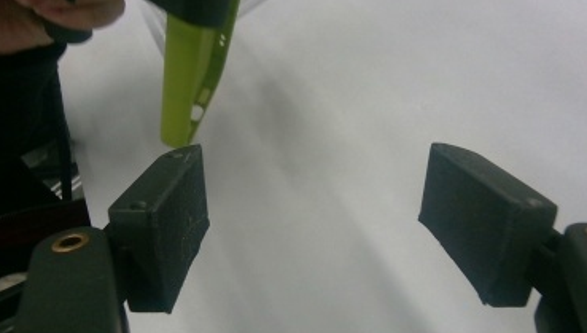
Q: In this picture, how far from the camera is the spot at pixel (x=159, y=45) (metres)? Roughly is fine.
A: 0.35 metres
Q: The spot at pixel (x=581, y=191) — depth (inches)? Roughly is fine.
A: 7 inches
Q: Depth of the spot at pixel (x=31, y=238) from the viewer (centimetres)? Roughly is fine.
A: 35 centimetres
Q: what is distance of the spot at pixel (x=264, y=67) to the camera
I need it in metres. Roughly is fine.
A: 0.29 metres
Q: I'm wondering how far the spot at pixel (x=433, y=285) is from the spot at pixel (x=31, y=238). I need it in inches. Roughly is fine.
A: 15 inches
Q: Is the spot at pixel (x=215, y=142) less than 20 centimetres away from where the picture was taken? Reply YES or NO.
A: NO
